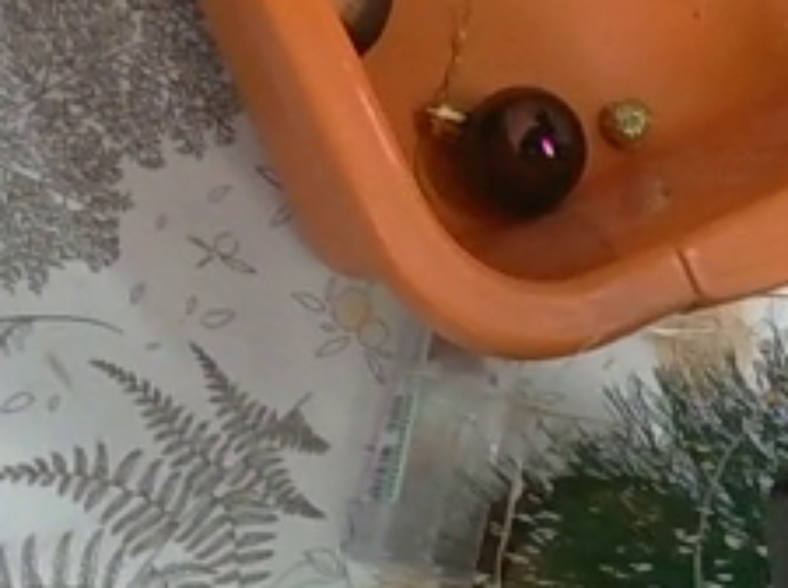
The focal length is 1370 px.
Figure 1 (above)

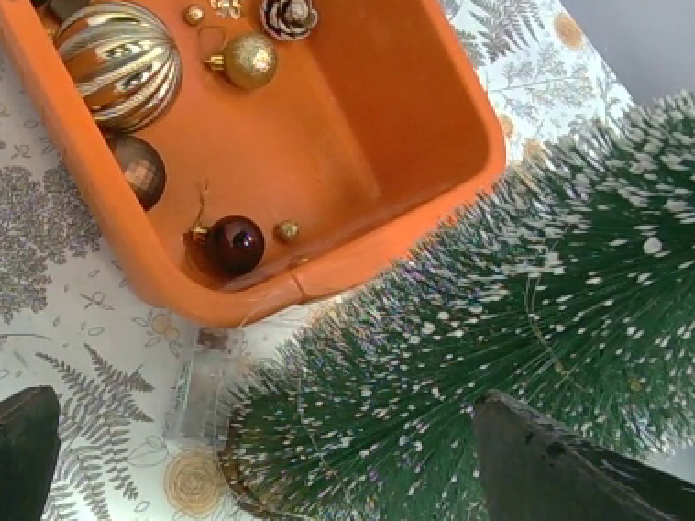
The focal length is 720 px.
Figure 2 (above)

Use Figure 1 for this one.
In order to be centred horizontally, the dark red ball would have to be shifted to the left.
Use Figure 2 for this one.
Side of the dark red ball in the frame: left.
